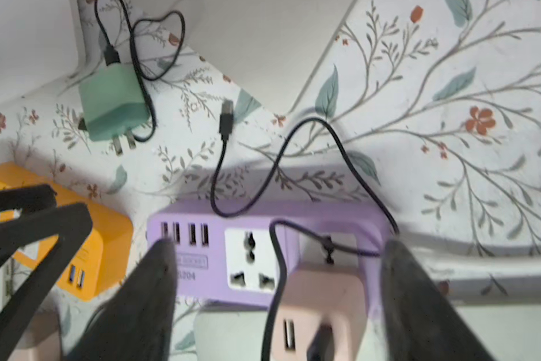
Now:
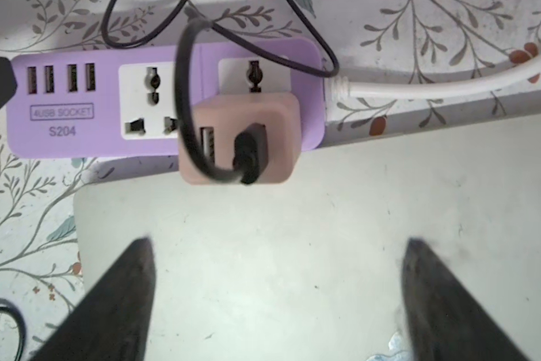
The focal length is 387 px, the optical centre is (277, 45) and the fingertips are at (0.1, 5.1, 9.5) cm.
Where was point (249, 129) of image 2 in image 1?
[320, 331]
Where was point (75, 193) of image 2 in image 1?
[194, 313]
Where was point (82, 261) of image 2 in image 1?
out of view
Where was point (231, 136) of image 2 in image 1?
[307, 338]
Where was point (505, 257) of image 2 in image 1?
out of view
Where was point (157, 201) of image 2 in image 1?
[254, 335]
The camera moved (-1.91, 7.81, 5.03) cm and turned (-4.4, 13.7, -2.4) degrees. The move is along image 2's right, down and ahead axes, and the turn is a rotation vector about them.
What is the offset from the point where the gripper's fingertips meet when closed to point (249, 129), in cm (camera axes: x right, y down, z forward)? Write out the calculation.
Match in image 1: (320, 331)
Lens distortion: small, but non-square pixels can throw off triangulation
Depth ≈ 12.5 cm
Right of the camera ≈ -0.9 cm
Down from the camera ≈ 2.5 cm
From the fingertips = (right, down, depth) - fingertips = (-0.9, 2.5, 12.5) - (0.1, 5.1, 9.5) = (-1.0, -2.6, 3.0) cm
Between the fingers? no
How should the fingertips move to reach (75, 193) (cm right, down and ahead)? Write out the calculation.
Match in image 1: (194, 313)
Lens distortion: small, but non-square pixels can throw off triangulation
Depth ≈ 21.0 cm
Right of the camera ≈ -11.0 cm
Down from the camera ≈ 7.5 cm
From the fingertips = (right, down, depth) - fingertips = (-11.0, 7.5, 21.0) - (0.1, 5.1, 9.5) = (-11.1, 2.4, 11.5) cm
Between the fingers? no
